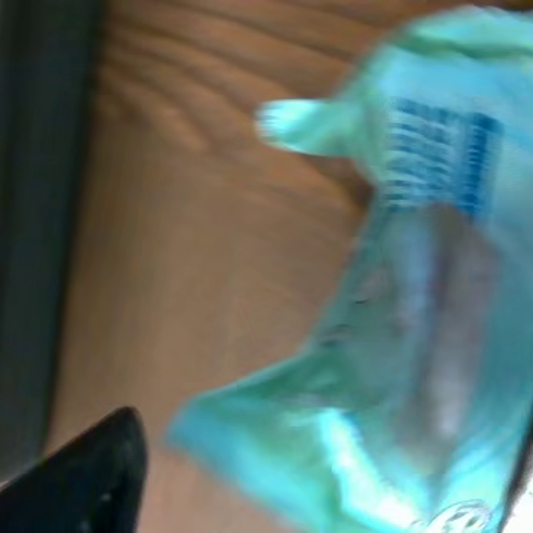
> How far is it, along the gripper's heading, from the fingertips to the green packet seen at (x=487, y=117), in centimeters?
Approx. 1.0 cm.
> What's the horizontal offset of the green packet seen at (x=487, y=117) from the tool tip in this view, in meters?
My estimate is 0.026 m right.
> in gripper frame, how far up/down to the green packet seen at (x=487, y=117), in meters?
The gripper should go 0.060 m up.
